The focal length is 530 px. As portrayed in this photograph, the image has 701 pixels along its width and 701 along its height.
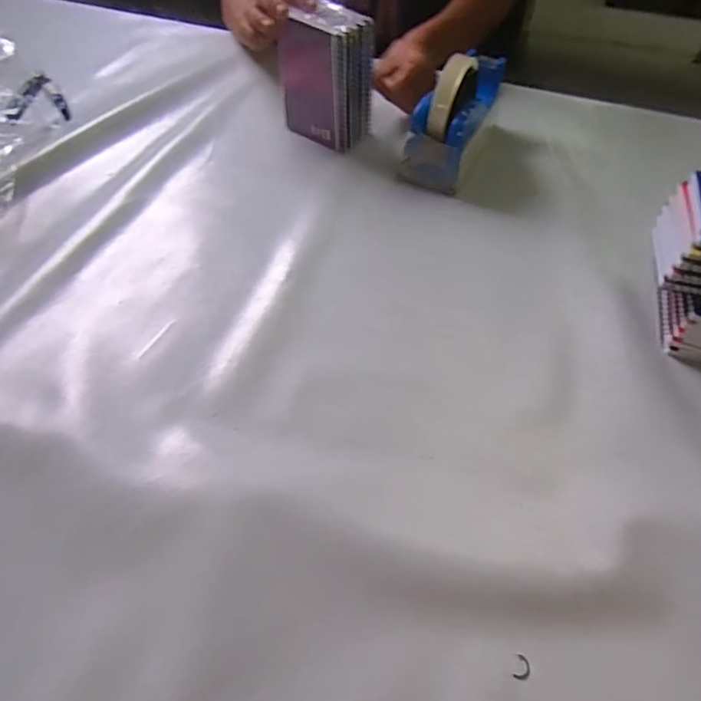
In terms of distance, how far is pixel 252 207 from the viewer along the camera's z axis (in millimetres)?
565

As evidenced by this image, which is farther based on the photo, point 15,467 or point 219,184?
point 219,184

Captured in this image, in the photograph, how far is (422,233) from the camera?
0.55m

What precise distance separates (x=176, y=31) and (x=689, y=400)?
84.4cm

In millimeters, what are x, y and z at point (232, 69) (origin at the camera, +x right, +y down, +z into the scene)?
(-166, -393, 738)

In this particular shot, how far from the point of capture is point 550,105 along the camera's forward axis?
0.70 m

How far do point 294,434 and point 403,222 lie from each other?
0.903 feet

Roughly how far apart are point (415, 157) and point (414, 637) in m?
0.46

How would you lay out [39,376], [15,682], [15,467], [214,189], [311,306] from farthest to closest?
[214,189] > [311,306] > [39,376] > [15,467] > [15,682]

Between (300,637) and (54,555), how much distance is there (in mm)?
169

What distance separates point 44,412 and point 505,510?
351 mm

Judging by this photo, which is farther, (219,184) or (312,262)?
(219,184)

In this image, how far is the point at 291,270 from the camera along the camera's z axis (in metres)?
0.52

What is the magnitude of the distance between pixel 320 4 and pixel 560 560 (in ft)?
1.84

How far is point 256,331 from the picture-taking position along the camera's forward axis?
18.35 inches

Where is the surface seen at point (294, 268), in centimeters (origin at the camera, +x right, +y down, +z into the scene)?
(-5.5, -8.1, 51.9)

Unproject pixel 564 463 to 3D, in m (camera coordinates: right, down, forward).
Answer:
(0.160, 0.084, 0.393)

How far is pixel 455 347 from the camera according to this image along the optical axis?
0.47 m

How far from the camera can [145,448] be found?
1.279 feet

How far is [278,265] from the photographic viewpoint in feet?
1.70

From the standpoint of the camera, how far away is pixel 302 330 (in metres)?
0.47

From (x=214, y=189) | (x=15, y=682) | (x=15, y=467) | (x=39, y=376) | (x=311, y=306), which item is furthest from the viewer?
(x=214, y=189)

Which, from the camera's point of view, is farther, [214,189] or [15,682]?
[214,189]
